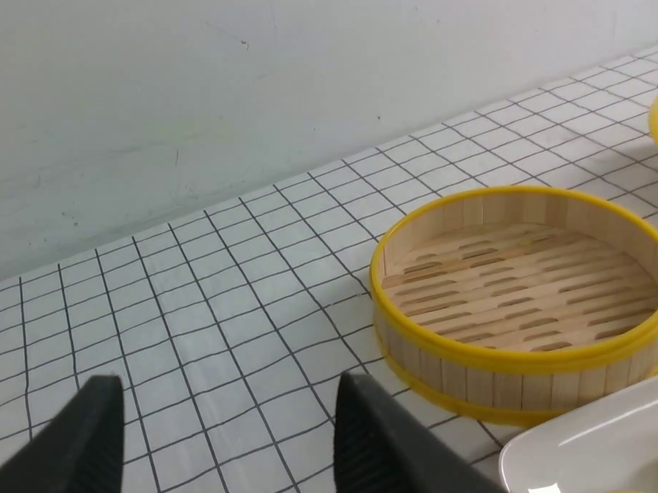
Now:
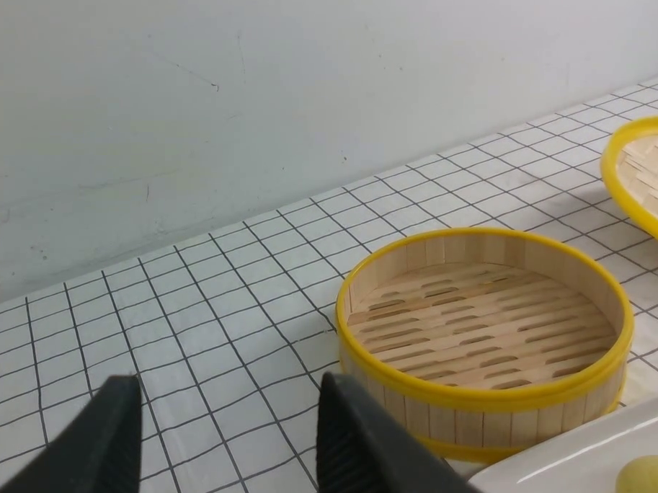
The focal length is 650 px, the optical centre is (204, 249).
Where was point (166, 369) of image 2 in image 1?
[198, 334]
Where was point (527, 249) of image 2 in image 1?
[569, 207]
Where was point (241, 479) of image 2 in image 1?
[275, 442]
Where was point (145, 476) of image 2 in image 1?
[179, 439]
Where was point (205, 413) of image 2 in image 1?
[238, 377]
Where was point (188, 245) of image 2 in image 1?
[218, 209]
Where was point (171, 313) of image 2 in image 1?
[202, 279]
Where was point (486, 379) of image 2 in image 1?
[525, 341]
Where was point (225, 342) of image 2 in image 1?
[257, 307]
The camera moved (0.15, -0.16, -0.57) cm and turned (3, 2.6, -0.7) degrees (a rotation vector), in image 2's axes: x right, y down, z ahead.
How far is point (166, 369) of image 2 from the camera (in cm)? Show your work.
Match in image 1: (198, 334)
Lens distortion: small
Without the rotation = (198, 334) rotated by (-3, -2.6, 0.7) degrees = (167, 369)
Shift in x = 167 - 166 = 1 px, too small to triangulate
Depth ~ 64.8 cm
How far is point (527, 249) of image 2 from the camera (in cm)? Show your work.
Match in image 1: (569, 207)
Lens distortion: small
Without the rotation = (569, 207) rotated by (-3, -2.6, 0.7) degrees = (531, 246)
Shift in x = 531 - 527 = 4 px, too small to triangulate
Depth ~ 58.2 cm
